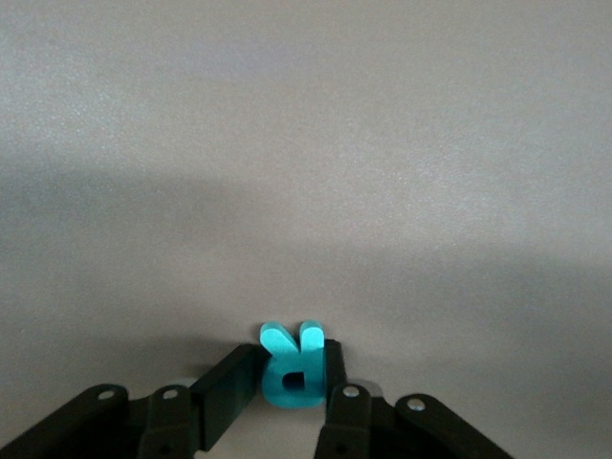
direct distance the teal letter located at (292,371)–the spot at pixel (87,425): 70 millimeters.
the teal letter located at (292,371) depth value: 145 millimeters.
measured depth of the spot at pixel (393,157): 150 millimeters.
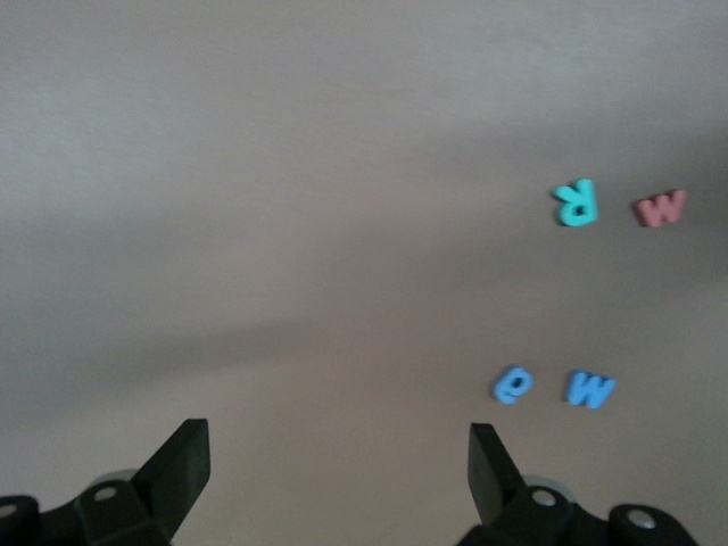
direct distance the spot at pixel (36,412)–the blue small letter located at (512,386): 388 millimeters.
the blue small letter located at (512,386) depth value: 380 millimeters.
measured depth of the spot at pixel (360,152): 313 millimeters.
